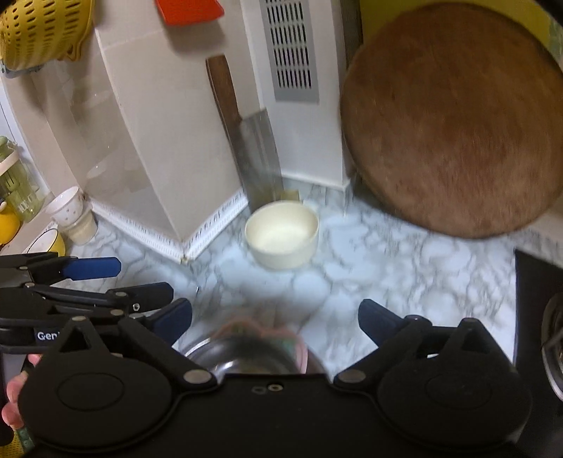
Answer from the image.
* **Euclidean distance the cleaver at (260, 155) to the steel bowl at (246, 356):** 31.6 cm
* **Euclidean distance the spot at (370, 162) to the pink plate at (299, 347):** 29.5 cm
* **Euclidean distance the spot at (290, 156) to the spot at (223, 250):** 20.9 cm
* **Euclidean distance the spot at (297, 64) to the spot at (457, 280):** 41.5 cm
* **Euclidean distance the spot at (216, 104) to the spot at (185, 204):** 15.2 cm
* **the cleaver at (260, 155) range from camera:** 43.0 cm
